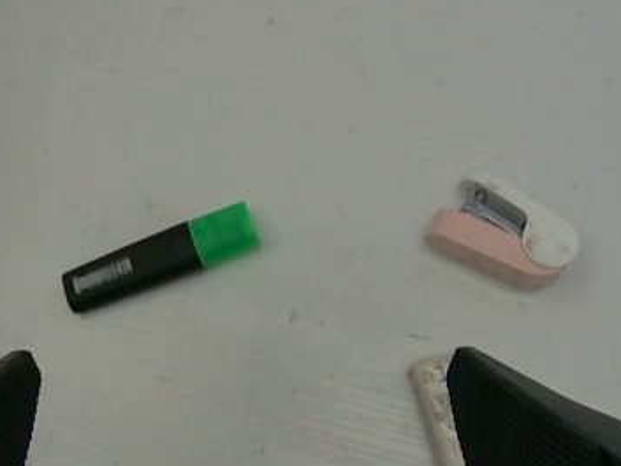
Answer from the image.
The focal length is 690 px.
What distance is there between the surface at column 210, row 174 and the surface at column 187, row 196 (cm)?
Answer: Estimated: 1.8 centimetres.
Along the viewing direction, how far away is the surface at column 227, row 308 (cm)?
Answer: Depth: 35.3 centimetres.
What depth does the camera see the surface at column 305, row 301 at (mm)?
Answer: The camera is 353 millimetres from the surface at column 305, row 301.
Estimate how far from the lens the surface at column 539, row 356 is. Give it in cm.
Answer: About 33.6 centimetres from the camera.
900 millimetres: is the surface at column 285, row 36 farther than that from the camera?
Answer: No.
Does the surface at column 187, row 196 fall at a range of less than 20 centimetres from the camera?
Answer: No.
